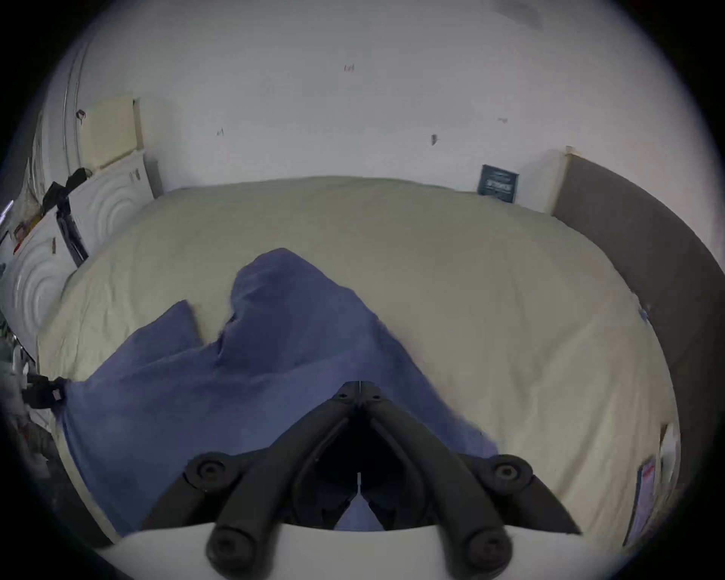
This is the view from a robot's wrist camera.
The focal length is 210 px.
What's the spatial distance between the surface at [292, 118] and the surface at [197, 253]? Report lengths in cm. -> 70.8
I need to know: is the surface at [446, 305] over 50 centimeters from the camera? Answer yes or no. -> No.
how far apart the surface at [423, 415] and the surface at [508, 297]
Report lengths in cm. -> 22.0
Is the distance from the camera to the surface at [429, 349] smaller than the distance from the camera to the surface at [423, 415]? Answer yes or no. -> No.
